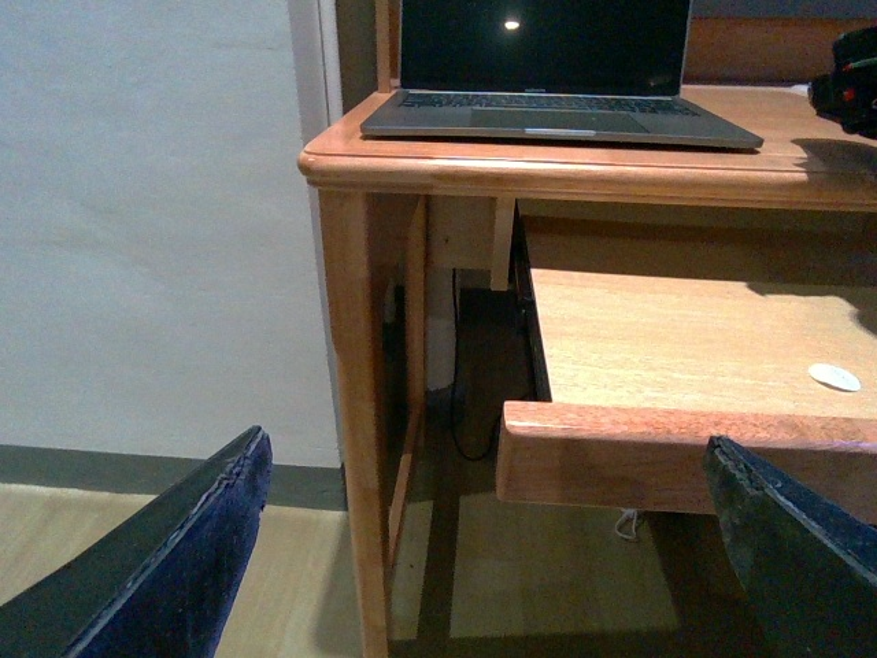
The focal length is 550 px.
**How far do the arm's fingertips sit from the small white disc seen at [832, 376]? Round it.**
28 cm.

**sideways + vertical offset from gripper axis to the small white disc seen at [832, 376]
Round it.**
Right: 21 cm; down: 10 cm.

